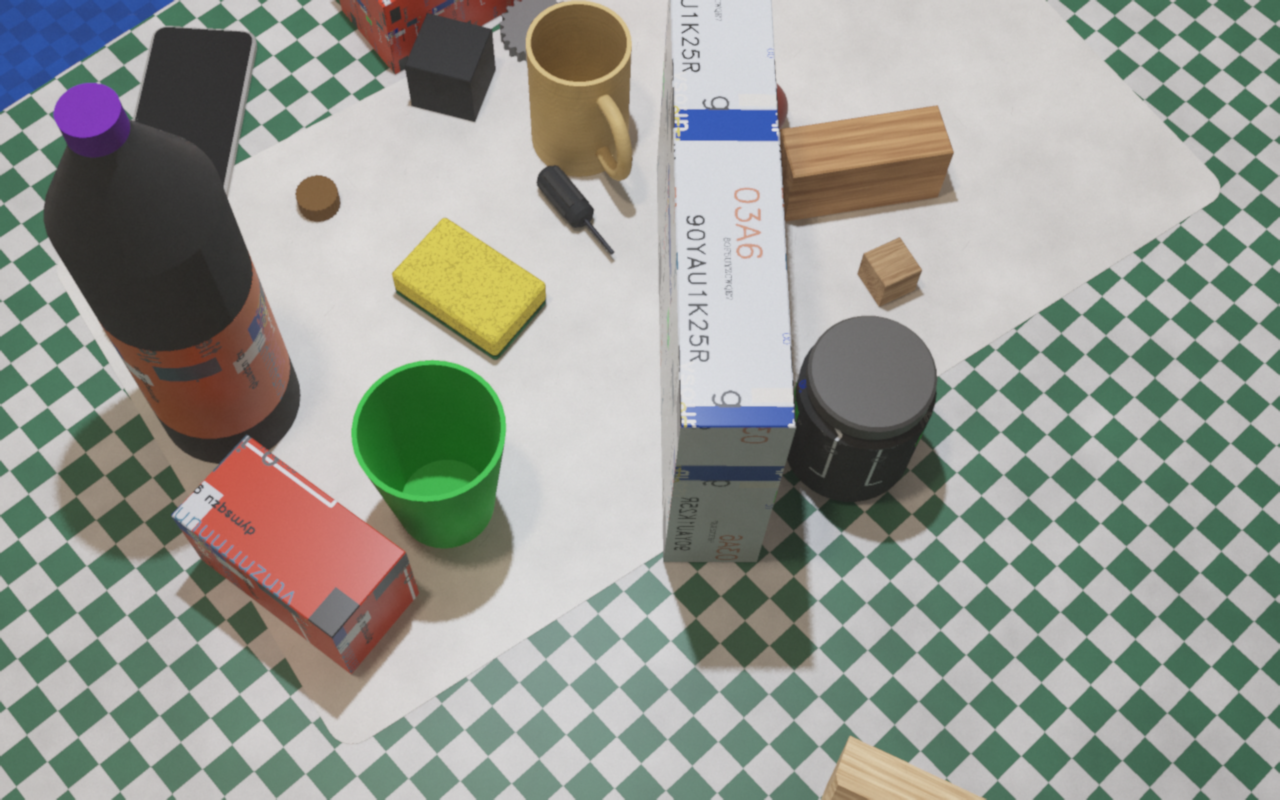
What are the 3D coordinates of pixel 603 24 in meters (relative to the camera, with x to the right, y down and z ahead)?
(-0.024, -0.244, 1.013)

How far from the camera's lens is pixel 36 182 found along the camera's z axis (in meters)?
1.053

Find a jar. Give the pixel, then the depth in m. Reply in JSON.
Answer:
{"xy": [861, 407], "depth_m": 0.879}

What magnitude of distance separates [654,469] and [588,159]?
0.222 m

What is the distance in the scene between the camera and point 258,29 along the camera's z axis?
1112mm

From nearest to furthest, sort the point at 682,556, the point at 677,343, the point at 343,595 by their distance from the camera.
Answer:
the point at 677,343 < the point at 343,595 < the point at 682,556

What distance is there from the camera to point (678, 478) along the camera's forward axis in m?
0.828

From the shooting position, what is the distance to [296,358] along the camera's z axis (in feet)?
3.288

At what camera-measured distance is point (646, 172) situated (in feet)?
3.510

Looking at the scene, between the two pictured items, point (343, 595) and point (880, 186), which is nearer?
point (343, 595)

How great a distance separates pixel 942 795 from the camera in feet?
1.729

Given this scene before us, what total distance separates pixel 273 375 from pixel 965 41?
1.812 feet

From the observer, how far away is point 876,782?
1.718 feet

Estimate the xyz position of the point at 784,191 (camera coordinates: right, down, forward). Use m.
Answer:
(0.096, -0.139, 1.039)

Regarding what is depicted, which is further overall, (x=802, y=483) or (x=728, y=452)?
(x=802, y=483)

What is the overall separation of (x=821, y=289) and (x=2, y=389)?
531 mm

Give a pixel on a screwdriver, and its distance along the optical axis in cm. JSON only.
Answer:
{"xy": [568, 200], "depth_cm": 103.5}

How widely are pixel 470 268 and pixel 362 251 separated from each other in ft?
0.274

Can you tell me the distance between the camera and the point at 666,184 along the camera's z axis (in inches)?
36.38
